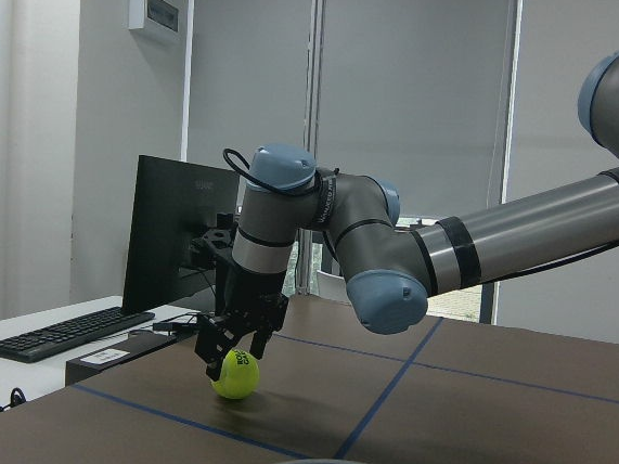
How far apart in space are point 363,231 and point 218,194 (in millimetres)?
811

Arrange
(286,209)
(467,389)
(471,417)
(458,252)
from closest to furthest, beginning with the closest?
(458,252), (286,209), (471,417), (467,389)

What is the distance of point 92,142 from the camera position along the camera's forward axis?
226.7 cm

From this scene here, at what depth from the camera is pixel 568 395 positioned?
81.3cm

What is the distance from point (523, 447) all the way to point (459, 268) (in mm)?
281

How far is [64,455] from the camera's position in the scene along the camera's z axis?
532 millimetres

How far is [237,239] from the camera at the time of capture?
0.605 metres

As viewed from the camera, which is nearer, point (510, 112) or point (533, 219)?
point (533, 219)

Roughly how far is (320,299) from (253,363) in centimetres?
67.9

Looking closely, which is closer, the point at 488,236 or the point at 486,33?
the point at 488,236

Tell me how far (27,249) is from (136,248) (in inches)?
63.61

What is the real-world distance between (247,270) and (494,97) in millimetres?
2070

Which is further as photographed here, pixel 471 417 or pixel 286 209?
pixel 471 417

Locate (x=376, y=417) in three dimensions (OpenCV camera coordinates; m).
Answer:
(0.090, 0.251, 0.686)

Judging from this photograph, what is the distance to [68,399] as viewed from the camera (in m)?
0.668

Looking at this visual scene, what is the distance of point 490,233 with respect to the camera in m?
0.513

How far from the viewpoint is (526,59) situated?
2.239 m

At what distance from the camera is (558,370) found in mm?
937

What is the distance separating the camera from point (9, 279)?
7.661 ft

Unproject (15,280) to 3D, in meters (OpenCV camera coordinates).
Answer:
(-1.378, 0.227, 2.322)

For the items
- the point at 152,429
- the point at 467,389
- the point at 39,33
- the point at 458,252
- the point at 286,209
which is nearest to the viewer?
the point at 458,252

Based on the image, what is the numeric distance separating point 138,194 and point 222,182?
13.75 inches

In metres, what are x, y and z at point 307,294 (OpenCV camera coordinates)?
(-0.006, 0.177, 1.430)
